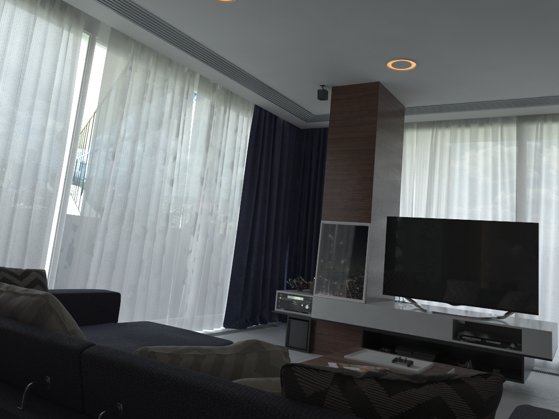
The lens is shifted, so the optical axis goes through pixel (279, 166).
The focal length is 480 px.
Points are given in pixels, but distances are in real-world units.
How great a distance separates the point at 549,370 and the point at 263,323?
3.02 metres

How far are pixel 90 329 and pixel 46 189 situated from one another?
1.23m

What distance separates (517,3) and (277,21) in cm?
161

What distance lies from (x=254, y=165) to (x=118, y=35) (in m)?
2.23

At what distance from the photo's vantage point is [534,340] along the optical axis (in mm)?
3459

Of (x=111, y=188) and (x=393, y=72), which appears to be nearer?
(x=111, y=188)

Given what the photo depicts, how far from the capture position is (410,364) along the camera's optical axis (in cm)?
254

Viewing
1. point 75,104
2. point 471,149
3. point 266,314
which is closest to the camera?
point 75,104

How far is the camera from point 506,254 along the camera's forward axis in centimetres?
385

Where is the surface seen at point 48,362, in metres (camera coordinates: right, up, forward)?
(-0.59, -0.50, 1.23)

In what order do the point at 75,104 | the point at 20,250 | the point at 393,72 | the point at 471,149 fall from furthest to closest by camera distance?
the point at 471,149 → the point at 393,72 → the point at 75,104 → the point at 20,250

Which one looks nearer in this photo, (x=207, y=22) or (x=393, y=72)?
(x=207, y=22)

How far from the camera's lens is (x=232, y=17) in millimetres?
3589

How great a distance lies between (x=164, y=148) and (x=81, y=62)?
1036 mm

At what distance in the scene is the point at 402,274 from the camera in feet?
13.9

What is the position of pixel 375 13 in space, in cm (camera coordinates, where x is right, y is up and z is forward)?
(66, 106, 333)

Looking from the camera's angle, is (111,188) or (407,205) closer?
(111,188)

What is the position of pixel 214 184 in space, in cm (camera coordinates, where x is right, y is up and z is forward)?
(-68, -19, 506)

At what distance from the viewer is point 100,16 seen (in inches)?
149

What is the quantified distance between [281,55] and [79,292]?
8.08 feet

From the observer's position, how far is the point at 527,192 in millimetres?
5076

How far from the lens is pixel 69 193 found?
12.5 feet

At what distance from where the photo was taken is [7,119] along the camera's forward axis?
331 cm
